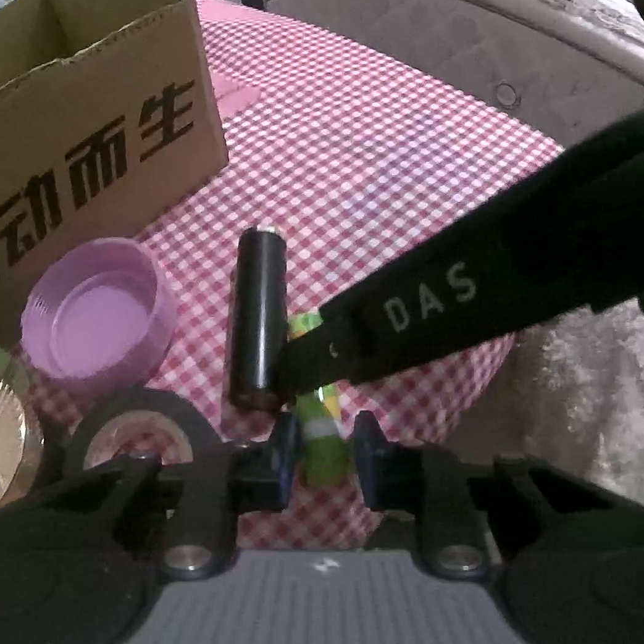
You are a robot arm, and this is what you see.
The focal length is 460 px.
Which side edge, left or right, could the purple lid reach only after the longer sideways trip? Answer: Right
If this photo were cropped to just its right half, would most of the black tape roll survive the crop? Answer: No
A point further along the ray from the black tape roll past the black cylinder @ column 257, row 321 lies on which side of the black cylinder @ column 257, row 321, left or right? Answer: Right
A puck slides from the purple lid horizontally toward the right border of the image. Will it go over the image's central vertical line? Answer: Yes
